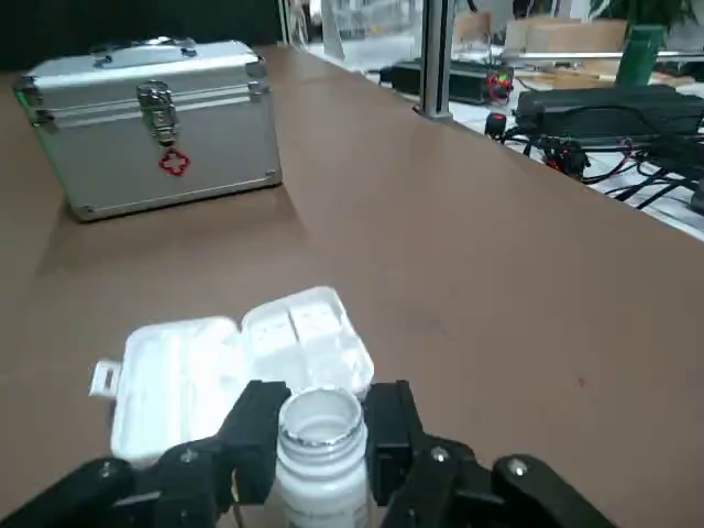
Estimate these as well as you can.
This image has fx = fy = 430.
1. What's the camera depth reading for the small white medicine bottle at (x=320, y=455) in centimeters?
About 11.4 cm
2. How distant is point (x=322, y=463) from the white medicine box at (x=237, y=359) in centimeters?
About 19.1 cm
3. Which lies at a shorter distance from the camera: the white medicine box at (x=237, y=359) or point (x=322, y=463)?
Point (x=322, y=463)
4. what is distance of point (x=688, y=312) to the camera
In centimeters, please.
About 32.5 cm
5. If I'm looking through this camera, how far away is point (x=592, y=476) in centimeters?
About 22.6 cm
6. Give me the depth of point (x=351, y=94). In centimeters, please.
About 94.8 cm
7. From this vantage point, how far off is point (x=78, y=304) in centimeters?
About 37.2 cm
